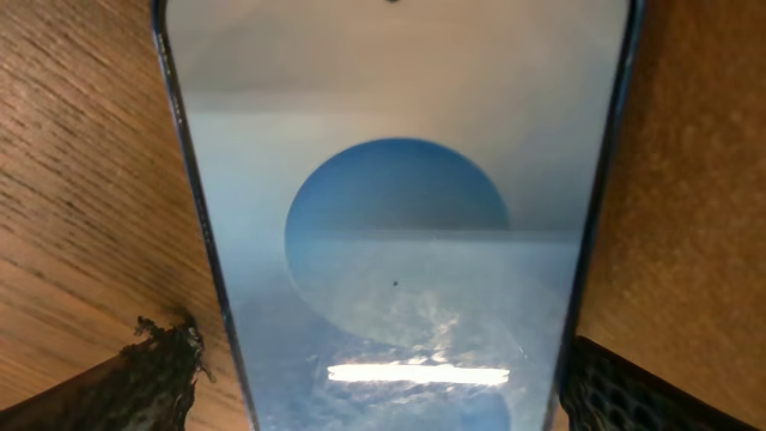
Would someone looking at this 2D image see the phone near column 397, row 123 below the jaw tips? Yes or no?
No.

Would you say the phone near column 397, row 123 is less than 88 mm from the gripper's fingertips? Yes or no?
Yes.

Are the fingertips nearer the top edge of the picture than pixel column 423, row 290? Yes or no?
No.

